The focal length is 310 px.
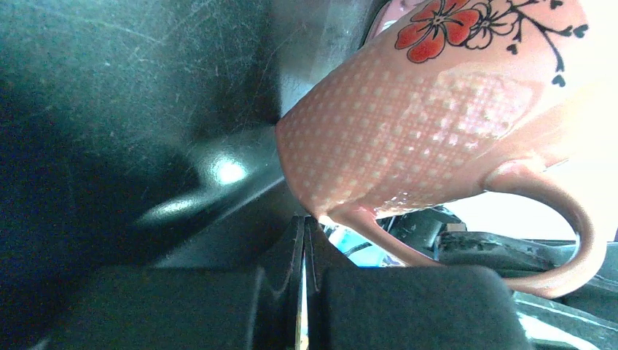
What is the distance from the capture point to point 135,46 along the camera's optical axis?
66 millimetres

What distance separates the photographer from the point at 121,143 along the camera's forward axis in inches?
2.86

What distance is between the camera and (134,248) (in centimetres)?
9.2

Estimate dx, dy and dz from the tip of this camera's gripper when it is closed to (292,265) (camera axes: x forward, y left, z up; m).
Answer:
(-0.064, 0.003, -0.005)

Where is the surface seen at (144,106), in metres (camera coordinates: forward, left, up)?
(0.074, 0.040, 0.017)

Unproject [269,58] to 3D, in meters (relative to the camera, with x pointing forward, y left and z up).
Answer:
(0.119, 0.016, 0.045)

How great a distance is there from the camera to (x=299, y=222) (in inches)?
5.11

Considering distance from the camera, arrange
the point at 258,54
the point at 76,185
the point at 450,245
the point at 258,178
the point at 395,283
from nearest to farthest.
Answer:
the point at 395,283
the point at 76,185
the point at 450,245
the point at 258,54
the point at 258,178

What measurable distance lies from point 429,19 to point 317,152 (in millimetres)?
55

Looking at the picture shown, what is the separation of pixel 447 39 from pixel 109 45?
8.8cm

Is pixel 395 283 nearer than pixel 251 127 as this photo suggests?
Yes

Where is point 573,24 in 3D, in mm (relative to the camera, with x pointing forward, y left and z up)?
(81, -69, 40)

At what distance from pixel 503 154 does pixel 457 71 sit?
2.9 cm

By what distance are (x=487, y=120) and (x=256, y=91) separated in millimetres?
80

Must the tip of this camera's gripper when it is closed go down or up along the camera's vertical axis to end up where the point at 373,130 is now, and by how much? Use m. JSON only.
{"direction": "up", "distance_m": 0.034}

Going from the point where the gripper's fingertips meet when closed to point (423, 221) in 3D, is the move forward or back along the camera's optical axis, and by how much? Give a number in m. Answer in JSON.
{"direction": "forward", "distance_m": 0.236}

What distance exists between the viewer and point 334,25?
16.5 centimetres

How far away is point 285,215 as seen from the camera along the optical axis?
18.1 cm

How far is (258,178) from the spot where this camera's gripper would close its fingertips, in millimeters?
31

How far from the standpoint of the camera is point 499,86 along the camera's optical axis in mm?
89

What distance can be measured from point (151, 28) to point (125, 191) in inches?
1.58

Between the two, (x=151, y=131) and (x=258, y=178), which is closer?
(x=151, y=131)

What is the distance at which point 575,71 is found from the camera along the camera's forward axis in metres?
0.08

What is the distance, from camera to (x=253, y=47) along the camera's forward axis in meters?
0.11

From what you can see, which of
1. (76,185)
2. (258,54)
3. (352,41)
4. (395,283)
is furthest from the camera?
(352,41)

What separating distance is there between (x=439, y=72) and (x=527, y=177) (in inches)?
1.62

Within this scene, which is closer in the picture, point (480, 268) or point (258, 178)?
point (480, 268)
